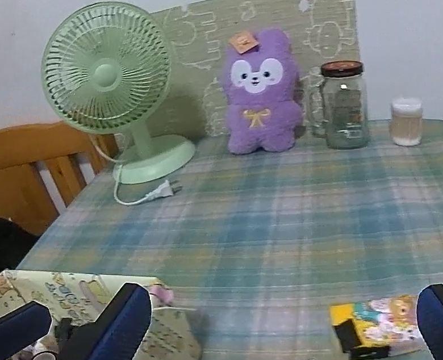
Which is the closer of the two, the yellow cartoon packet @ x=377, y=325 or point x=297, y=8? the yellow cartoon packet @ x=377, y=325
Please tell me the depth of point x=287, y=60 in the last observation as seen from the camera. about 22.9 inches
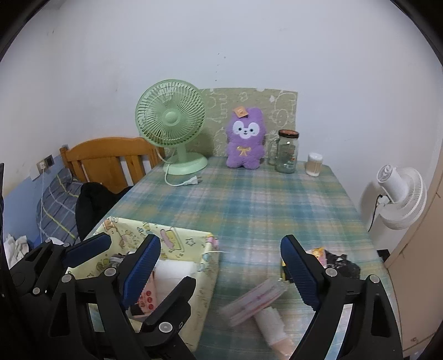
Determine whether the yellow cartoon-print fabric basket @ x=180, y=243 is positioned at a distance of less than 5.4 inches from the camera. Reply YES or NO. NO
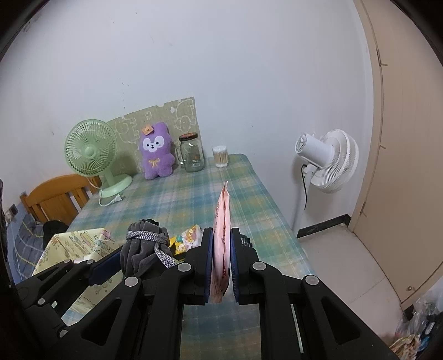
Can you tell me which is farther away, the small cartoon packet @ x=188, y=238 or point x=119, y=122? point x=119, y=122
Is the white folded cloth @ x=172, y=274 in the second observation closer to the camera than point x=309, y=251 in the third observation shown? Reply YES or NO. YES
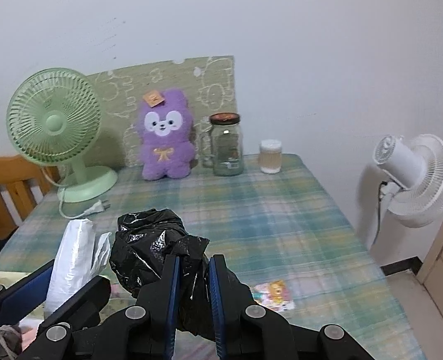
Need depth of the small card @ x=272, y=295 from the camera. about 11.1 inches
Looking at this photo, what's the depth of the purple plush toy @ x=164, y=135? about 22.9 inches
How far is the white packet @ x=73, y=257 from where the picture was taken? about 4.6 inches
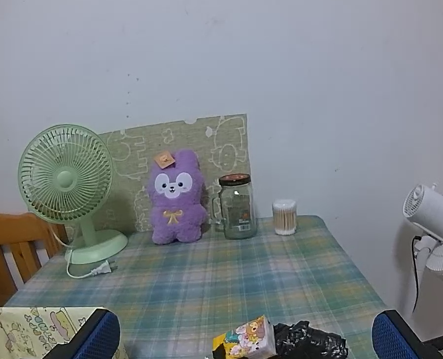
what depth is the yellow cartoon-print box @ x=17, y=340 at about 11.9 inches
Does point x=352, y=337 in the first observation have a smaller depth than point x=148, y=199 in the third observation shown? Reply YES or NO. YES
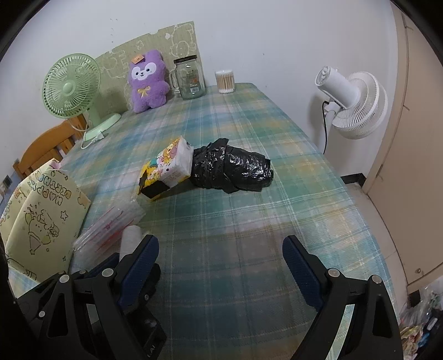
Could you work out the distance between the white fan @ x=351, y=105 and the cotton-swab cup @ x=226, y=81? about 17.2 inches
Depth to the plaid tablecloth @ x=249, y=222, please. about 6.3 inches
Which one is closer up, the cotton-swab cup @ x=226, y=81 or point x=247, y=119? point x=247, y=119
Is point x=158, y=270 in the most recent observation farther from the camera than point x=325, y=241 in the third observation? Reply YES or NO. NO
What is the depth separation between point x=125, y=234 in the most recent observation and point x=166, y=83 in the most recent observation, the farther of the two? about 12.5 inches
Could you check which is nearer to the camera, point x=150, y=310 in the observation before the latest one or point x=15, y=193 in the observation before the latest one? point x=150, y=310 in the observation before the latest one
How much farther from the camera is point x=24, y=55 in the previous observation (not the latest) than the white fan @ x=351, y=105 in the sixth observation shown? 12.5 inches
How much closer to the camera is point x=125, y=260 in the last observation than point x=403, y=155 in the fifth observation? 26.6 inches
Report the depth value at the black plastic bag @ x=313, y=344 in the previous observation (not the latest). about 11.4 inches
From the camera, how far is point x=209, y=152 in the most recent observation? about 7.0 inches
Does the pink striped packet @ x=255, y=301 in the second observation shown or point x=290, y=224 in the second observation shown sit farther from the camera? point x=290, y=224 in the second observation shown
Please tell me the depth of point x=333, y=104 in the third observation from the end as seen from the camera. about 26.5 inches
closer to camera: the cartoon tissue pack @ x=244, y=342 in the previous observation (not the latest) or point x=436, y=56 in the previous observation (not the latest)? the cartoon tissue pack @ x=244, y=342 in the previous observation (not the latest)
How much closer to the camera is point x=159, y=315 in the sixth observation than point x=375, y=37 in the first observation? 18.0 inches
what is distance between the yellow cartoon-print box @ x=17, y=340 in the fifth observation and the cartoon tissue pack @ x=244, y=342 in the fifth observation about 12.2 inches
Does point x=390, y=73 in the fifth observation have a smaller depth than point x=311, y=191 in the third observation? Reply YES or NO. YES
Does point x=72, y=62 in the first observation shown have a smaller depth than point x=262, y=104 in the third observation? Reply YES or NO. YES
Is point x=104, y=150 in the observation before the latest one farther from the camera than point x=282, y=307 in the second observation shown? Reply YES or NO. YES
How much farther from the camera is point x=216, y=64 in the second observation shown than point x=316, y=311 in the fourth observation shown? 8.8 inches
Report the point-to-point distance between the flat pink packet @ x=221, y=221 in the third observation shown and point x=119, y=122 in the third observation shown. about 29.0 inches
